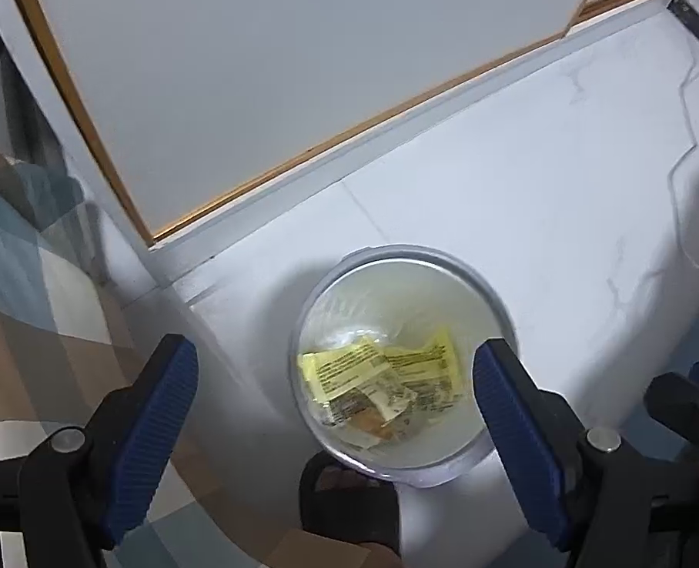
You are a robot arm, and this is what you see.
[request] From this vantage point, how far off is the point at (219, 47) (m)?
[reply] 0.313 meters
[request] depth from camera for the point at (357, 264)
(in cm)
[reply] 39.4 centimeters
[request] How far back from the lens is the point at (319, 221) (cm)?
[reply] 65.5 centimeters
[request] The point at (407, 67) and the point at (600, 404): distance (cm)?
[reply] 53.9 centimeters
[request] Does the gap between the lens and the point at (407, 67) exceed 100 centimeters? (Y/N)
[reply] N
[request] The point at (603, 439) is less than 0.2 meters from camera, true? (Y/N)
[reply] Y
